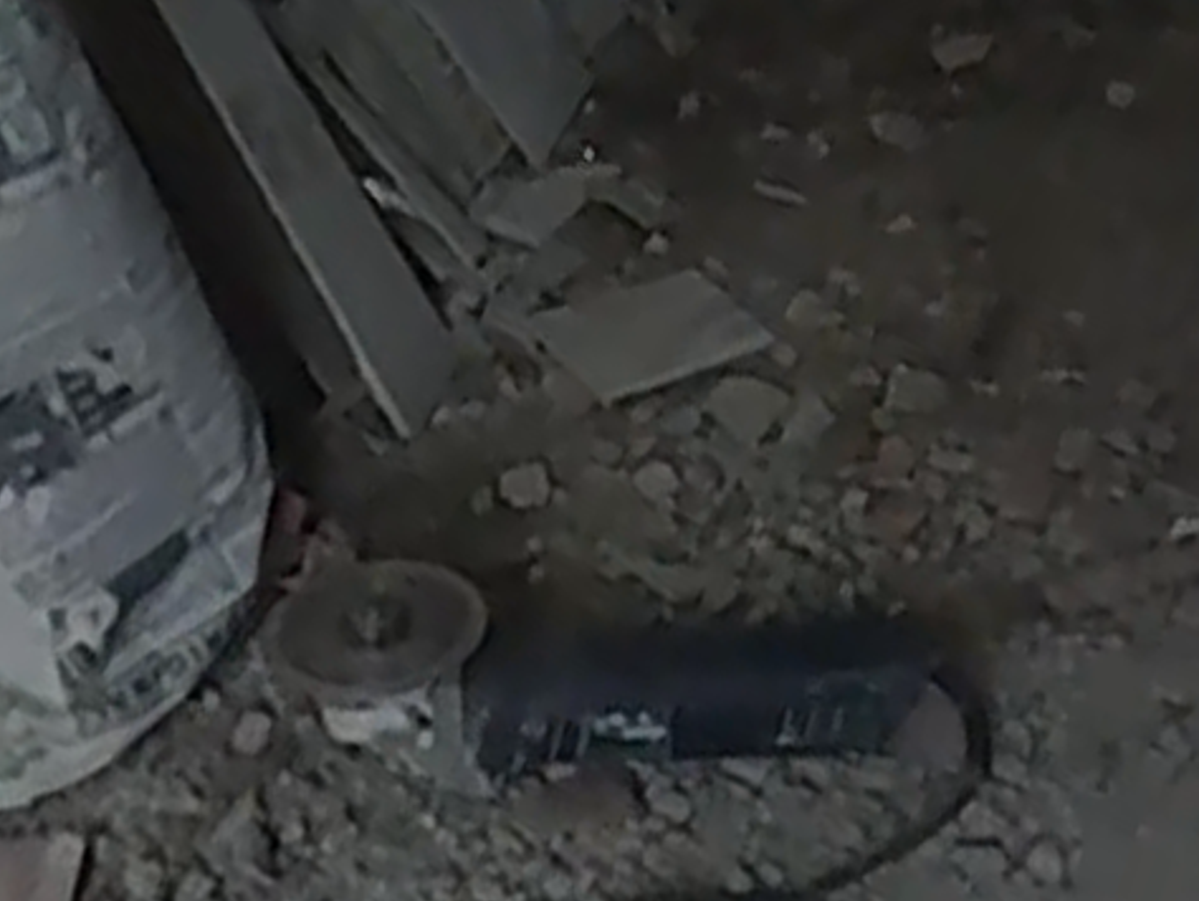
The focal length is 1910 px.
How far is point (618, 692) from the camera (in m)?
0.880
